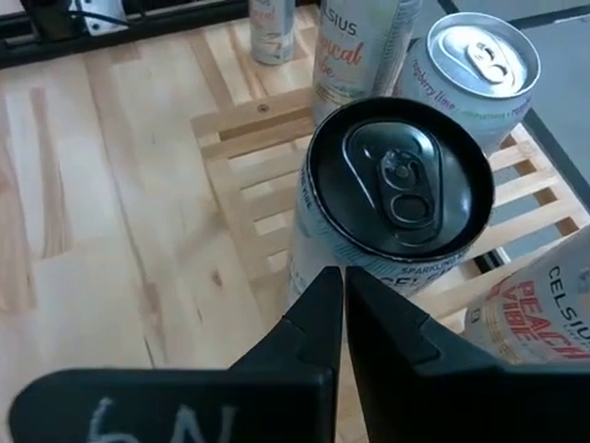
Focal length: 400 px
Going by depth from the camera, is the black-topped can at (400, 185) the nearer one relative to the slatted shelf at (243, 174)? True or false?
True
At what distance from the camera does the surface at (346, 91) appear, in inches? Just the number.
10.1
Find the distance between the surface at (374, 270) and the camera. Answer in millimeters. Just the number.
112
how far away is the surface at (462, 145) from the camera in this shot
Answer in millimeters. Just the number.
121
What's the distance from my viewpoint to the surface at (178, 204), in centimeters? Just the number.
45.9
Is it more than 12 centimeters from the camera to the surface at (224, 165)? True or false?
True
